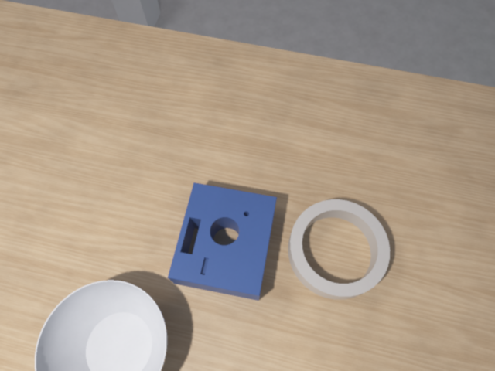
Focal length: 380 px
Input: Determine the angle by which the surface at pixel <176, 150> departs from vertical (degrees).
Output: 90
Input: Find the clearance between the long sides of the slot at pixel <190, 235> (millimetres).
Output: 12
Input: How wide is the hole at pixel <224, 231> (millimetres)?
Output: 29
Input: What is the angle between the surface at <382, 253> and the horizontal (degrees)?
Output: 0
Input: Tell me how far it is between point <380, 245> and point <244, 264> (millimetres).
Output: 140
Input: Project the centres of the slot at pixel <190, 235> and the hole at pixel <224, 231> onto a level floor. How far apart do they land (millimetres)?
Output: 33
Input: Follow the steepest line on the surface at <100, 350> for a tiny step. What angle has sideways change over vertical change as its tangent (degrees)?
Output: 90
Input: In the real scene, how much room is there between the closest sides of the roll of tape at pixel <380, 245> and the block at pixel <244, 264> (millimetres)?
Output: 21
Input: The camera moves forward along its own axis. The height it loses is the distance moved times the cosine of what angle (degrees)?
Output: 24
